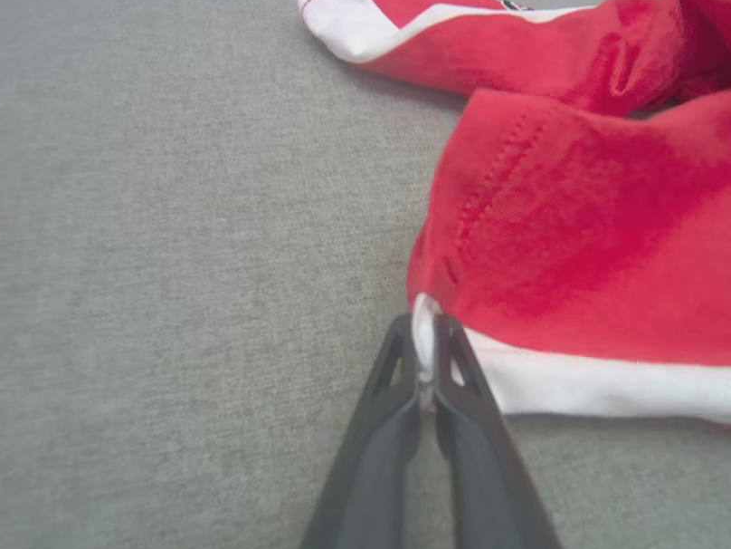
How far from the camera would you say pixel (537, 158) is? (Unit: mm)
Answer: ~99 mm
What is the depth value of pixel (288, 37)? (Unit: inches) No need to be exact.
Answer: ~8 in
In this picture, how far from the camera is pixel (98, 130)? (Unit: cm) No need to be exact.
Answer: ~16 cm
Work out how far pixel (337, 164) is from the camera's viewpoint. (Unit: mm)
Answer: ~147 mm
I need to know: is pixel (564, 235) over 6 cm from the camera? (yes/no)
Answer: yes
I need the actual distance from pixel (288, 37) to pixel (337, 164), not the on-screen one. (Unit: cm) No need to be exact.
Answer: ~9 cm
